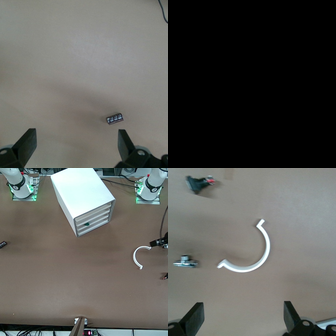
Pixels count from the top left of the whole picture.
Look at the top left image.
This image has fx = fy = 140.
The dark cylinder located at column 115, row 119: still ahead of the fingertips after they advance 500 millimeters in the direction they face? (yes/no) No.
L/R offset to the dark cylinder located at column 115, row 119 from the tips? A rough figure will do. Roughly 12 centimeters right for the dark cylinder located at column 115, row 119.
